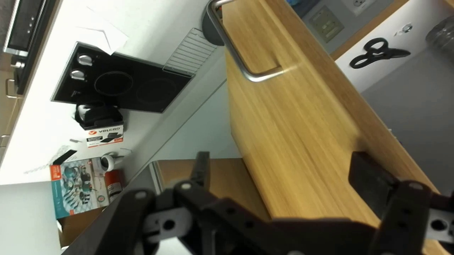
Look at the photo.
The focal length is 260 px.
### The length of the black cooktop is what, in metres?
Best guess, 0.471 m.

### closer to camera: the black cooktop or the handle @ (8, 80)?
That would be the black cooktop.

